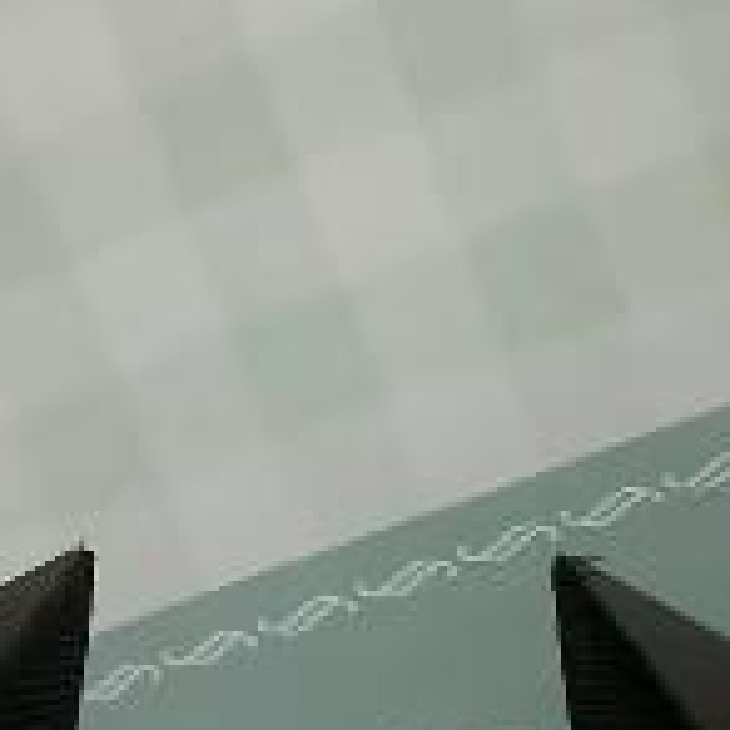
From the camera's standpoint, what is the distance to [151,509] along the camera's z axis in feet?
1.269

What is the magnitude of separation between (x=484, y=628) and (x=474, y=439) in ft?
0.205

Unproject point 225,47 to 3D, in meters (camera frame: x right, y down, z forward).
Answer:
(-0.043, -0.098, 0.370)

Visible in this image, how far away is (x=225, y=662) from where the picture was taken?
392mm

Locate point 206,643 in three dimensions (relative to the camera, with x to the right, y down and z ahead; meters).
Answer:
(-0.053, 0.092, 0.391)

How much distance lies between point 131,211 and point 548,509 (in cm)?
16.3

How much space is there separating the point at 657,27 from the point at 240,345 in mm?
159

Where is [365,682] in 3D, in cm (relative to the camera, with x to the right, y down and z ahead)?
(0.0, 10.5, 39.0)

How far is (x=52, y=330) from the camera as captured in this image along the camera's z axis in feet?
1.252

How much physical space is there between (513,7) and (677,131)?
0.062m

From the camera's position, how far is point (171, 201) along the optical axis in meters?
0.375

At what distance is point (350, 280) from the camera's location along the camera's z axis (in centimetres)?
37.6

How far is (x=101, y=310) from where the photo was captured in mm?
380

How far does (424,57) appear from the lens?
367 millimetres

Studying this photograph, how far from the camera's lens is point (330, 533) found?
38.5 cm

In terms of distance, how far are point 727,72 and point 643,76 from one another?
2.5cm

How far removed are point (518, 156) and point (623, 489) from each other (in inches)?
4.31

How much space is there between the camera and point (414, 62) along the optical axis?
368 millimetres
